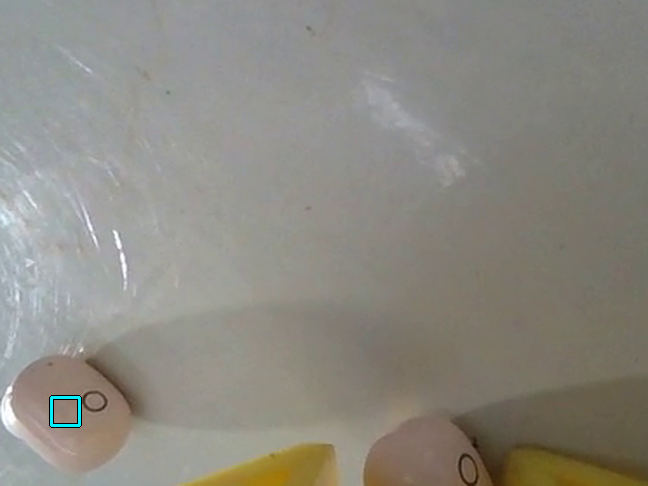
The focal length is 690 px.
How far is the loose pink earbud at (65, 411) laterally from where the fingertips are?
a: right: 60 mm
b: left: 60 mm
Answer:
b: left: 60 mm
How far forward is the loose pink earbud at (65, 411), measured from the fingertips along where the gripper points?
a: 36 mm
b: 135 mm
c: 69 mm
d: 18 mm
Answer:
d: 18 mm
